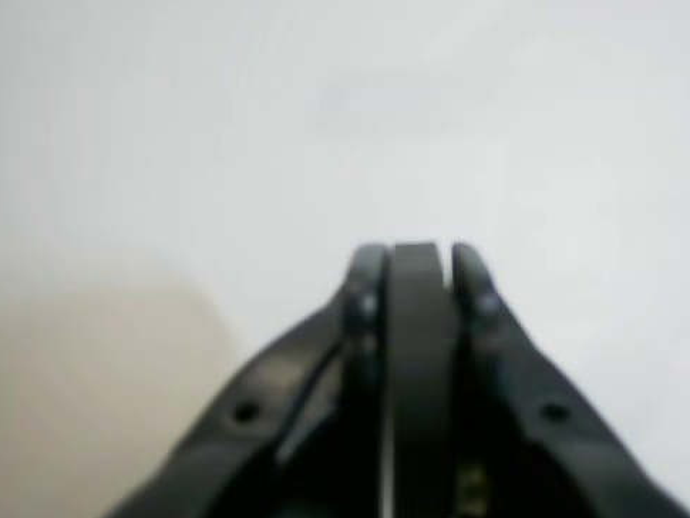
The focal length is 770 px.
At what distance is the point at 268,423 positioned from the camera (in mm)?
83

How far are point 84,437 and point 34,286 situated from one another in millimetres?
36

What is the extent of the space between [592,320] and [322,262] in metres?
0.059

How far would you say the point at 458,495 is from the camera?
0.313ft

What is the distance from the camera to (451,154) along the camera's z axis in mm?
172

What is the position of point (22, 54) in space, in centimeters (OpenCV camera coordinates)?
(-7.5, -4.7, 19.3)

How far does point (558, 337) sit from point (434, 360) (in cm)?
7.2

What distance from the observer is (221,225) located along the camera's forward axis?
174 mm

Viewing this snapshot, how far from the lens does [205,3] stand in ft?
0.627

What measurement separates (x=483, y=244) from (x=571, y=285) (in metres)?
0.021

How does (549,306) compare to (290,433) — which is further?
(549,306)

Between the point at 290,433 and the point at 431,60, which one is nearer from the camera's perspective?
the point at 290,433

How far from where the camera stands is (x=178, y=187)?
7.00 inches

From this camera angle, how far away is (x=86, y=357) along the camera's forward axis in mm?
169

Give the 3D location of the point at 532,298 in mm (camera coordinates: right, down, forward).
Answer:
(40, 8, 161)

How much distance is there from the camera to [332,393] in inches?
3.54

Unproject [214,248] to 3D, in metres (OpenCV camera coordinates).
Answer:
(-0.028, -0.002, 0.173)

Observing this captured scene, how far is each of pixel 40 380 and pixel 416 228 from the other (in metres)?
0.086

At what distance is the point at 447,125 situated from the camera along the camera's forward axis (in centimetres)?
17.5

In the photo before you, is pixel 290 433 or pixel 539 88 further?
pixel 539 88

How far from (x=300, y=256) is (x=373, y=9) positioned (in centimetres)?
6.1
